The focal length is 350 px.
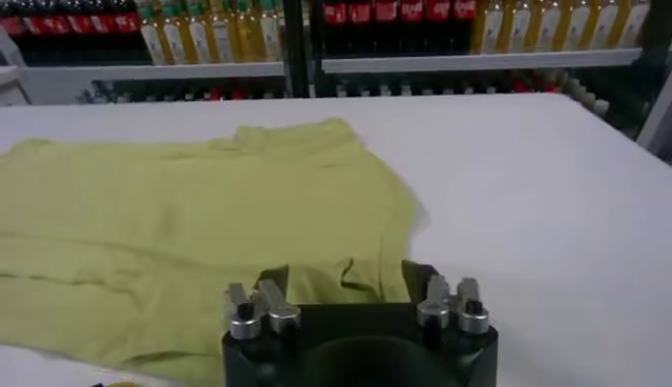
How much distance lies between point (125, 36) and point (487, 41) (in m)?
1.058

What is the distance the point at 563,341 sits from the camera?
22.6 centimetres

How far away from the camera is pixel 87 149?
0.464 meters

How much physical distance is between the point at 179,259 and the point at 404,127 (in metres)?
0.330

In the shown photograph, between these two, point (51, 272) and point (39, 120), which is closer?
point (51, 272)

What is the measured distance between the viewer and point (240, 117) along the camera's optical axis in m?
0.530

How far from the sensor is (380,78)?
1.216m

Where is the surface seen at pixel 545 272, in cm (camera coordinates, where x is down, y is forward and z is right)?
(5.9, 27.2, 16.2)

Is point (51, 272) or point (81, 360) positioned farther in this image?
point (51, 272)

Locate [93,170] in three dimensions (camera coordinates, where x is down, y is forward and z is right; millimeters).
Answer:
(-33, 422, -300)

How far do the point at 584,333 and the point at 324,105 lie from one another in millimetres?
444

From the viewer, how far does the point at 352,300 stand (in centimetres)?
25.4

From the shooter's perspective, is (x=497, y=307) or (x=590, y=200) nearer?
(x=497, y=307)

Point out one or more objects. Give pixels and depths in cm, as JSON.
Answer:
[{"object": "shirt", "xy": [180, 221], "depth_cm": 33.7}]

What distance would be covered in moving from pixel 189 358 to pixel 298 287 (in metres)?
0.087

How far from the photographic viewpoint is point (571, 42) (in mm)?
958

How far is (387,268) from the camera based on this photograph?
0.905ft

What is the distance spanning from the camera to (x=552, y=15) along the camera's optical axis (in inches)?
36.36
